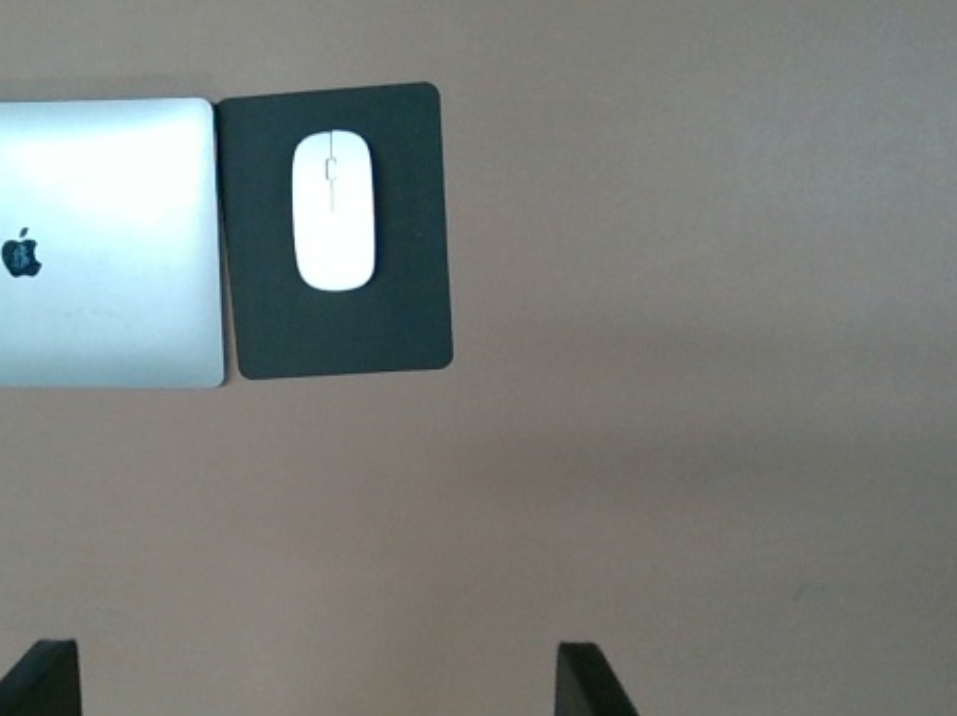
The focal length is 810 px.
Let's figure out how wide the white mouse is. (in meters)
0.059 meters
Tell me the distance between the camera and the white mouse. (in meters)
0.589 meters
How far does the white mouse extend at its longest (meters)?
0.115 meters
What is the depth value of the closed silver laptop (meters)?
0.604 meters
